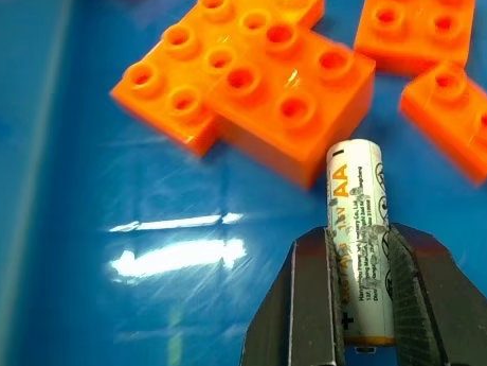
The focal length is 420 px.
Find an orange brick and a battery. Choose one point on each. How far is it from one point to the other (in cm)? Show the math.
Orange brick: pixel (416, 21), depth ≈ 12.6 cm
Battery: pixel (357, 193), depth ≈ 9.8 cm
Difference in the image plane ≈ 5.8 cm
Depth difference = 12.6 − 9.8 = 2.8 cm
Straight-line distance = √(difference in the image plane² + depth difference²) = √(5.8² + 2.8²) = 6.4 cm
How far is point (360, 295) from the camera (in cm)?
8.9
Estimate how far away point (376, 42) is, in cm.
12.5
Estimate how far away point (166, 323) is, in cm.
10.2
